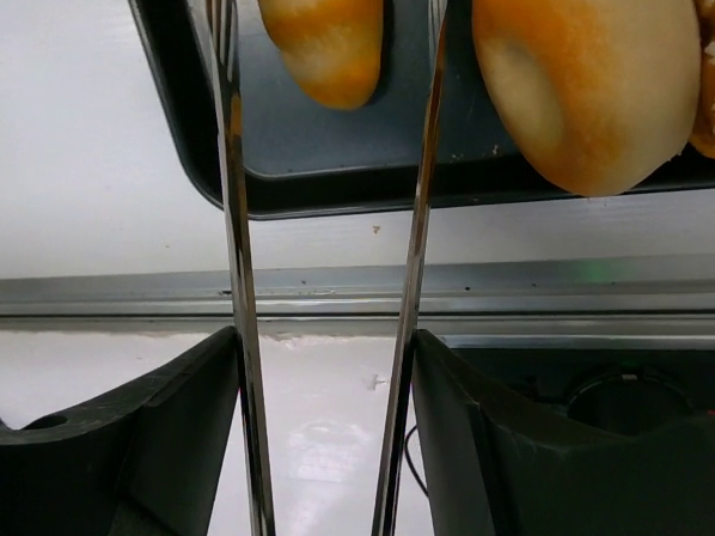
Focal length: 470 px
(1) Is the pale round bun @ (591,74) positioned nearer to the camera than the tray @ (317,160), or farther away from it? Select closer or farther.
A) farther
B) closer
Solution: B
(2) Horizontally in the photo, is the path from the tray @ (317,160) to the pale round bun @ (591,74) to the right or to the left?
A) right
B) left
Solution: A
